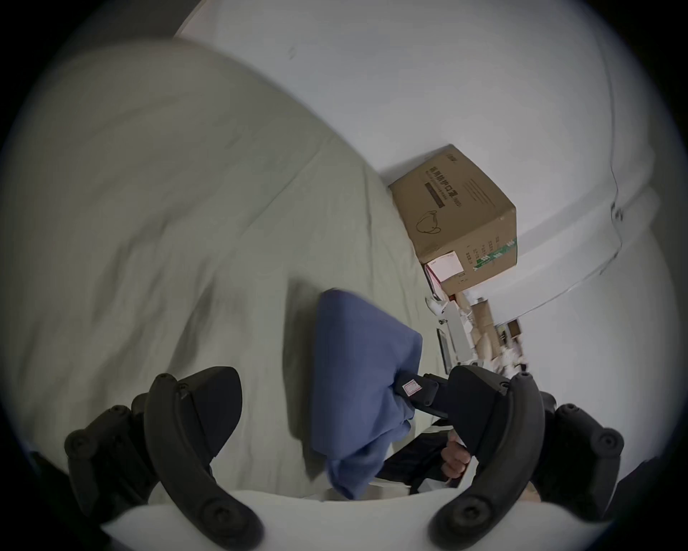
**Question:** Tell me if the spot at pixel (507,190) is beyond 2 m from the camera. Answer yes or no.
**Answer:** no

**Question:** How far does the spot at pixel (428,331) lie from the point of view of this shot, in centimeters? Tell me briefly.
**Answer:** The camera is separated from the spot at pixel (428,331) by 54.1 cm.

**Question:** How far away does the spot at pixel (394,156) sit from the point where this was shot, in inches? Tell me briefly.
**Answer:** The spot at pixel (394,156) appears at a camera distance of 39.7 in.

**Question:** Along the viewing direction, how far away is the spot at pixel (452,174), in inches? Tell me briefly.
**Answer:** In this image, the depth of the spot at pixel (452,174) is roughly 35.4 in.

